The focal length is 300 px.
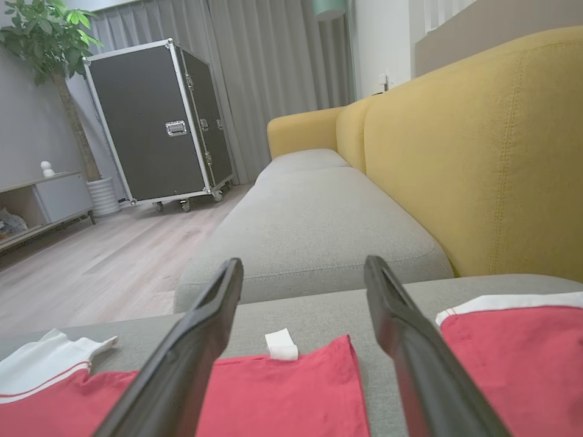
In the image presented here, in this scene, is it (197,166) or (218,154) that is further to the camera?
(218,154)

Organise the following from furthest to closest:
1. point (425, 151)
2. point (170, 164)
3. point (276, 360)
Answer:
1. point (170, 164)
2. point (425, 151)
3. point (276, 360)

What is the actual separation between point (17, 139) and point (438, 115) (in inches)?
127.47

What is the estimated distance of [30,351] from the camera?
0.342 meters

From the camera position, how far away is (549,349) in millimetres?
180

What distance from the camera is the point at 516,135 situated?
17.09 inches

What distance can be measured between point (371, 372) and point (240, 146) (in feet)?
11.647

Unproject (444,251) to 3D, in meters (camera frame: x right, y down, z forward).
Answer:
(0.301, 0.065, 0.577)

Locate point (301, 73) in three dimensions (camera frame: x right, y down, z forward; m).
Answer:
(0.113, -1.559, 3.362)

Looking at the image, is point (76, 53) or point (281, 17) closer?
point (76, 53)

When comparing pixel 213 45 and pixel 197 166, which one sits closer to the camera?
pixel 197 166

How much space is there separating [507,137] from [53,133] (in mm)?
3634

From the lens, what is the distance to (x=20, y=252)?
2.261 meters

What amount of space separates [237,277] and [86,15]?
12.642 feet

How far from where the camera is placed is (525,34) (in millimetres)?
771

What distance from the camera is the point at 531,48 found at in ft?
1.402

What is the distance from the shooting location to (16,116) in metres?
2.543

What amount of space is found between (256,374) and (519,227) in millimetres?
464

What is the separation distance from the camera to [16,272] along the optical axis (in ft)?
6.041

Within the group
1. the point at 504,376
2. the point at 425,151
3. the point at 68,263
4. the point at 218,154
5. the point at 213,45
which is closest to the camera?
the point at 504,376

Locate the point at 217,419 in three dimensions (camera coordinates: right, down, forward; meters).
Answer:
(-0.055, 0.150, 0.212)

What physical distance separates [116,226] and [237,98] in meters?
1.884

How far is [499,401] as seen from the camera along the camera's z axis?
16.2cm
